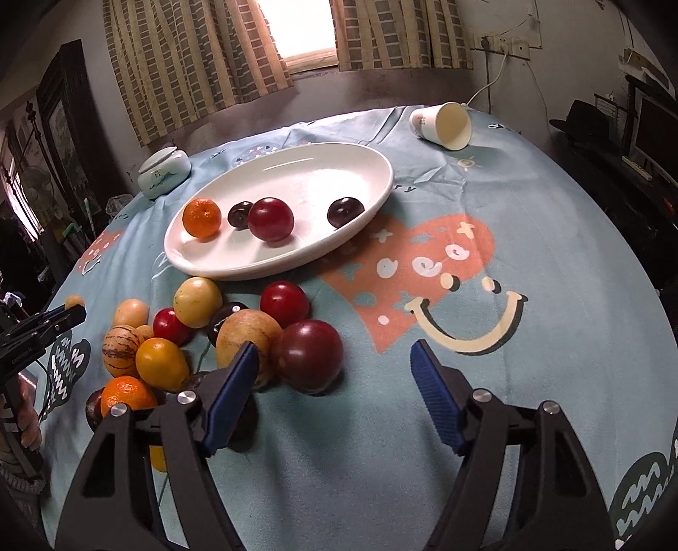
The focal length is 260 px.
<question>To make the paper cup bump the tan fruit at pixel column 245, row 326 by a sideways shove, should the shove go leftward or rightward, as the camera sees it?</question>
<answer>Leftward.</answer>
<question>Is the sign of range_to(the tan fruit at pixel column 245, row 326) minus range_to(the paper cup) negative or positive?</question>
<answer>Negative.</answer>
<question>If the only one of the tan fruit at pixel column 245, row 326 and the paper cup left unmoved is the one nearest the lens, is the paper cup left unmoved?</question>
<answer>No.</answer>
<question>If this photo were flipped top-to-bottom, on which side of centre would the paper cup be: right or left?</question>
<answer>Right.</answer>
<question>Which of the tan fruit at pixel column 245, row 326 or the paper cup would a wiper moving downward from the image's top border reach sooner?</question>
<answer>The paper cup.</answer>
